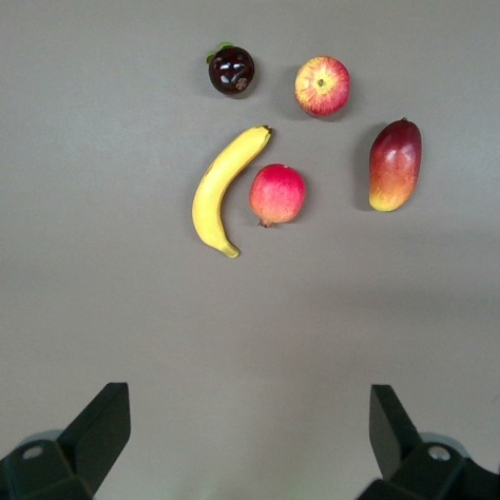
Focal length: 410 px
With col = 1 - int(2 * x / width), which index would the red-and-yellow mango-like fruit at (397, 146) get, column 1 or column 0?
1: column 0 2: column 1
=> 1: column 0
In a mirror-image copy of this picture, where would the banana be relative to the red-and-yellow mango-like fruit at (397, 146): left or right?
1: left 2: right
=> 2: right
